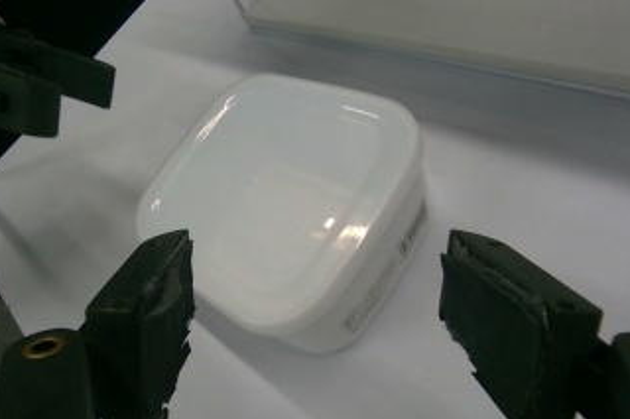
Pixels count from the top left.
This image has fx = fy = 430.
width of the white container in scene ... 5.1 in
